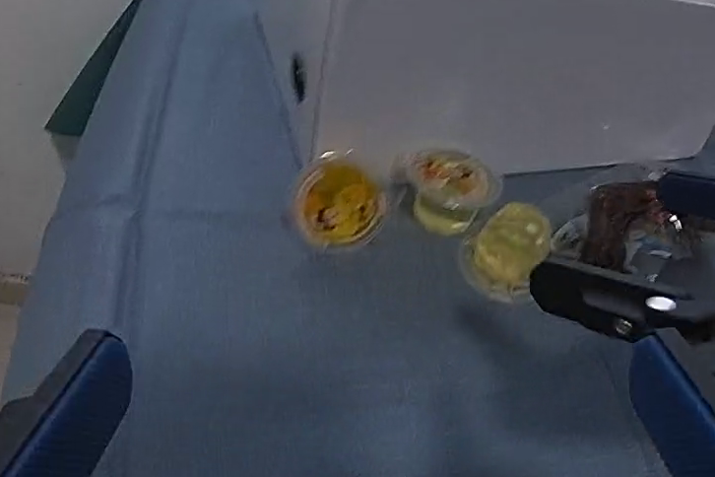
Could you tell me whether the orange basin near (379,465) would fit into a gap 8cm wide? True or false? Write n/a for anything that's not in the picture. n/a
